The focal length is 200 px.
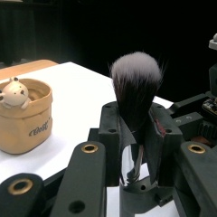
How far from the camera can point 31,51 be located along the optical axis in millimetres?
1823

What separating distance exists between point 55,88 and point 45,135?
6.98 inches

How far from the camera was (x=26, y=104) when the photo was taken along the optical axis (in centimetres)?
23.4

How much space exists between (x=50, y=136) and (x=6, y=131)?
0.073m

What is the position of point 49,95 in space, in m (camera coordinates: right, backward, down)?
(-0.079, -0.263, -0.018)

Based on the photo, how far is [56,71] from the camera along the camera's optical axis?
0.525 metres

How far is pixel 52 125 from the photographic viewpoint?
1.089 ft

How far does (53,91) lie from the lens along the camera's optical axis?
42.7cm

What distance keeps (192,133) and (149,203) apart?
0.080 m

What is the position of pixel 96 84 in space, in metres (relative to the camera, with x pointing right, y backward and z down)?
(-0.030, -0.489, -0.060)

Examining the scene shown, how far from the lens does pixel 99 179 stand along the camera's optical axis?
2.17 inches

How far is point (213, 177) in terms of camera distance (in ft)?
0.171

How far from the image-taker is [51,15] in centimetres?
118.1

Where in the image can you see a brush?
(135, 85)

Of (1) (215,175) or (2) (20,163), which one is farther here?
(2) (20,163)

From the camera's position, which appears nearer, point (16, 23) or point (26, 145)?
point (26, 145)

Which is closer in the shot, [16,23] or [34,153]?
[34,153]

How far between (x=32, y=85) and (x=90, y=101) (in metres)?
0.146
